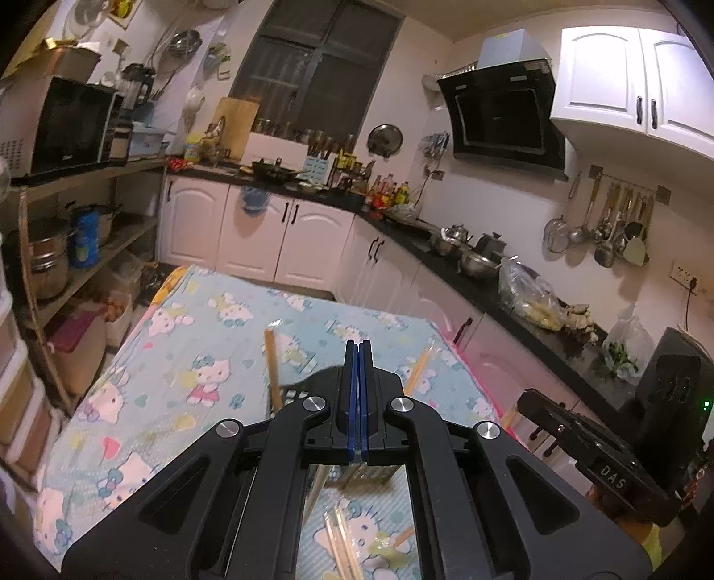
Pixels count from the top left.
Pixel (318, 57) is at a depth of 1.7 m.
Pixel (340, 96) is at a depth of 1.9 m.
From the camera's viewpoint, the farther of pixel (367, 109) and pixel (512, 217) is pixel (367, 109).
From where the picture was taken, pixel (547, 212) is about 1.1 m away.
